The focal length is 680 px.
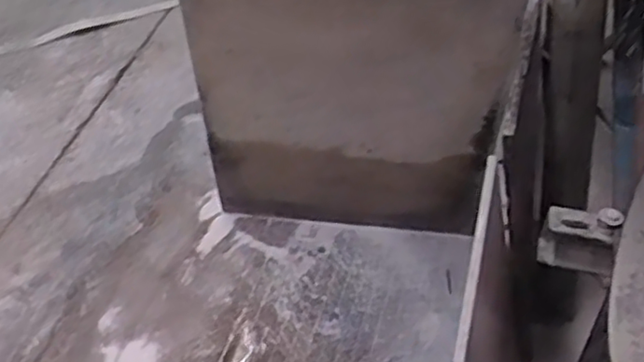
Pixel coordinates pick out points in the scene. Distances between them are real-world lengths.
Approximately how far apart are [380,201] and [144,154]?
1.955ft

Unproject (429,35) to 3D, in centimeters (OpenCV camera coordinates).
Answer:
(16.8, -22.7, 106.2)

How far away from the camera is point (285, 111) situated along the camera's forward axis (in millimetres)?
1268

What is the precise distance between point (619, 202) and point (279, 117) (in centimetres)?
61.9

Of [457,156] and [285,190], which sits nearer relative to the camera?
[457,156]

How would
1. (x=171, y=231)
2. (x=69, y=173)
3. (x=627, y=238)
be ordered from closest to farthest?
1. (x=627, y=238)
2. (x=171, y=231)
3. (x=69, y=173)

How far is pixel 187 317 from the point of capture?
135.0 cm

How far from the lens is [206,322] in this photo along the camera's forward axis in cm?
134.3

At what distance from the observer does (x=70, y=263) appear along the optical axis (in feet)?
4.684

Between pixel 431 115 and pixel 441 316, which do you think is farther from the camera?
pixel 441 316

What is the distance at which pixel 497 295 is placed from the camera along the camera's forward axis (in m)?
1.104

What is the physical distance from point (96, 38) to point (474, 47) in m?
1.235

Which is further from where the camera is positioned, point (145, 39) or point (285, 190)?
point (145, 39)

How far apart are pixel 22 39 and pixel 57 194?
2.189ft

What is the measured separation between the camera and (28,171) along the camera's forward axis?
1614 mm

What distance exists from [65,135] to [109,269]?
0.450 meters

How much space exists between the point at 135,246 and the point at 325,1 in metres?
0.707

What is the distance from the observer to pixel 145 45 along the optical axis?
1.868m

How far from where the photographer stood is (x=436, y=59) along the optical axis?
1.099 metres

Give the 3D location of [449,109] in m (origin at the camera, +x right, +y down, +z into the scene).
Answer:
(0.222, -0.125, 1.189)

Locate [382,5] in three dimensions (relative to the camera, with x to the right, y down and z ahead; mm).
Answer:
(92, -269, 1036)

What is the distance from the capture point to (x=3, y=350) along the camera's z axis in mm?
1314

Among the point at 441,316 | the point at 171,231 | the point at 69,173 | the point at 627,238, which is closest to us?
the point at 627,238
